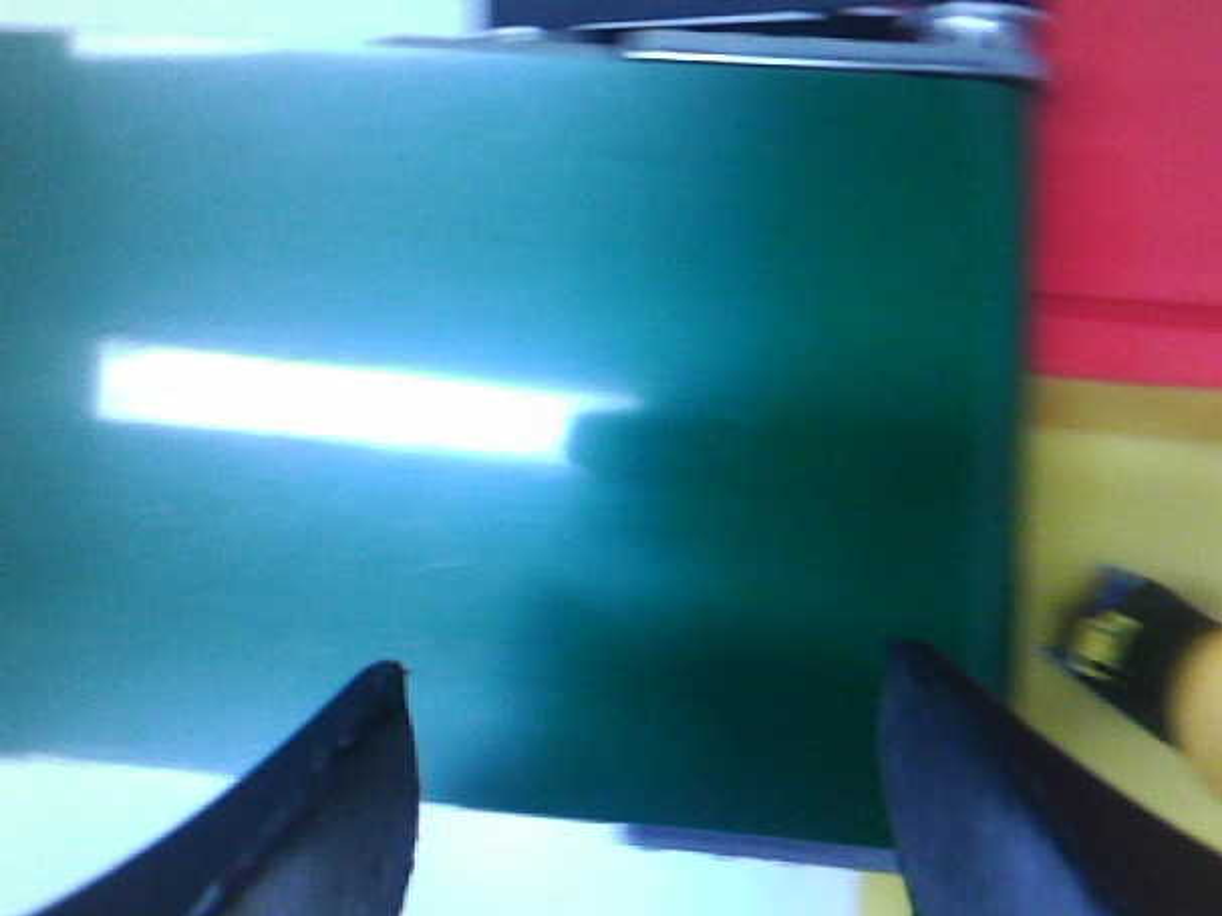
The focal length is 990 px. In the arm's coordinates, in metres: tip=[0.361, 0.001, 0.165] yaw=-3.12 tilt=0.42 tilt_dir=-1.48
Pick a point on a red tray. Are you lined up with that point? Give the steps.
Red tray: pixel (1158, 184)
Going straight down, the gripper lands at: (672, 644)
Gap right in the image ≈ 0.126 m
Gap up in the image ≈ 0.108 m
Image right, in the arm's axes = (cos(yaw), sin(yaw)) = (cos(-3.12), sin(-3.12)) = (-1.000, -0.022)
Image up, in the arm's axes = (-sin(yaw), cos(yaw)) = (0.022, -1.000)
Move = gap right · image right + gap up · image up = 0.126 · (-1.000, -0.022) + 0.108 · (0.022, -1.000) = (-0.124, -0.111) m
Goal = tip + move = (0.361, 0.001) + (-0.124, -0.111) = (0.237, -0.110) m
Distance to move = √((-0.124)² + (-0.111)²) = 0.166 m
Lined up (within 0.02 m)? 0.166 ≥ 0.02, so no
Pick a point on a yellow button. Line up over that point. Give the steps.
Yellow button: pixel (1210, 685)
Going straight down, the gripper lands at: (672, 644)
Gap right in the image ≈ 0.099 m
Gap up in the image ≈ -0.008 m
Image right, in the arm's axes = (cos(yaw), sin(yaw)) = (cos(-3.12), sin(-3.12)) = (-1.000, -0.022)
Image up, in the arm's axes = (-sin(yaw), cos(yaw)) = (0.022, -1.000)
Move = gap right · image right + gap up · image up = 0.099 · (-1.000, -0.022) + (-0.008) · (0.022, -1.000) = (-0.099, 0.006) m
Goal = tip + move = (0.361, 0.001) + (-0.099, 0.006) = (0.262, 0.007) m
Distance to move = √((-0.099)² + 0.006²) = 0.099 m
Lined up to begin with (within 0.02 m)? 0.099 ≥ 0.02, so no
